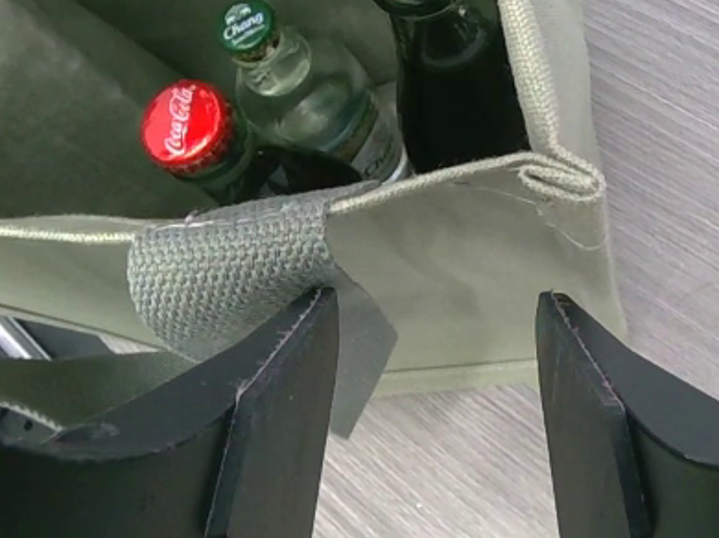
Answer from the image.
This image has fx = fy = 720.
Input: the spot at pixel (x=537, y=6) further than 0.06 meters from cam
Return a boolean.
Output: true
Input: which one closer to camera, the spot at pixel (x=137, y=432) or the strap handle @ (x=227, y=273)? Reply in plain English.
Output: The spot at pixel (x=137, y=432) sits closer.
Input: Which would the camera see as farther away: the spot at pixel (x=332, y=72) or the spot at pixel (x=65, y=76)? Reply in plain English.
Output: It's the spot at pixel (x=332, y=72).
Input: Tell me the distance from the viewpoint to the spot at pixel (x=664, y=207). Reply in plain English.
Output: Roughly 0.394 meters.
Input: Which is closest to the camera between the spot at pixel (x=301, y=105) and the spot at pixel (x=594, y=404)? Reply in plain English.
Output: It looks like the spot at pixel (x=594, y=404) is nearer.
